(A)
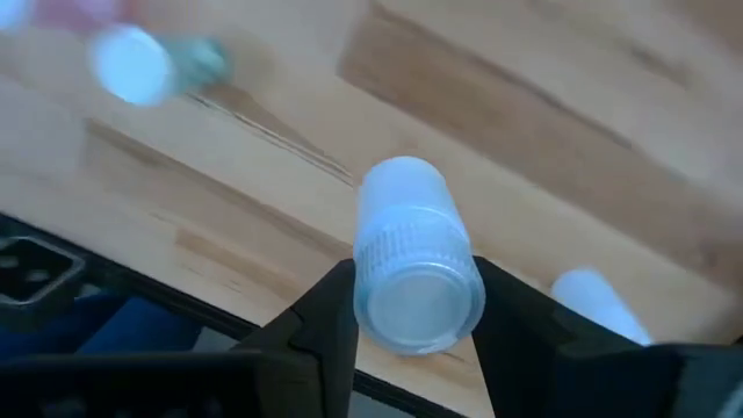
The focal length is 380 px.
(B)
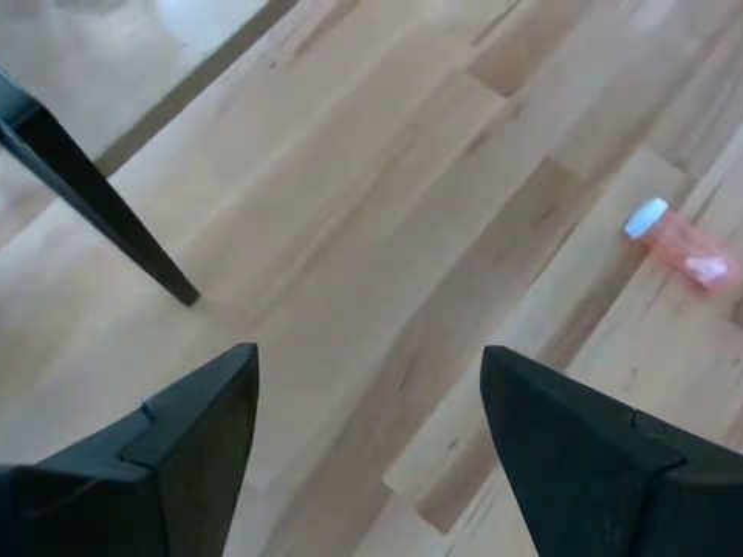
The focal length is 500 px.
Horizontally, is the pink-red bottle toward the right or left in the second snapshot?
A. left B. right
B. right
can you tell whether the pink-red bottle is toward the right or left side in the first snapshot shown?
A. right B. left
B. left
